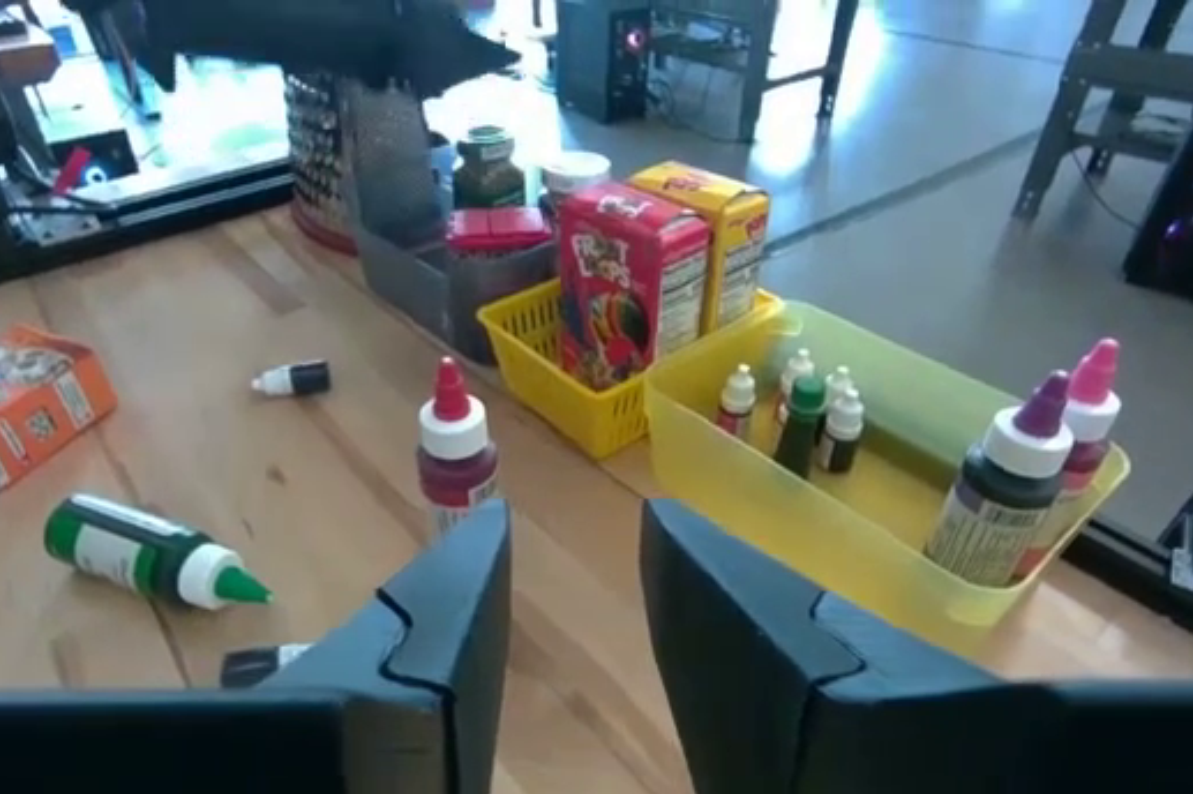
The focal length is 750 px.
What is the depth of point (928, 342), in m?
2.01
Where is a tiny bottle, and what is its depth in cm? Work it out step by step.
Location: (843, 414)
Opposite edges: (834, 472), (849, 388)
Size in pixels = √((849 − 834)² + (472 − 388)²) = 85 px
Physical size ≈ 4.7 cm
Depth = focal length × physical size ÷ size in pixels = 750 × 4.7 ÷ 85 = 41.5 cm
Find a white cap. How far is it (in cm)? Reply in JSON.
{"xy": [737, 400], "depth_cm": 40.9}
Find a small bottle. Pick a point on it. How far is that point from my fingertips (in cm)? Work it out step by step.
Where the fingertips would meet: pixel (590, 538), depth ≈ 10.9 cm
Small bottle: pixel (125, 545), depth ≈ 33.7 cm
Forward = object depth − fingertip depth = 33.7 − 10.9 = 22.8 cm
Right of the fingertips ≈ -18.8 cm
Down from the fingertips ≈ 4.3 cm
Straight-line distance = √(forward² + right² + down²) = √(22.8² + (-18.8)² + 4.3²) = 29.9 cm
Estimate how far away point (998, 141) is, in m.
3.16
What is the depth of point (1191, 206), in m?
2.02
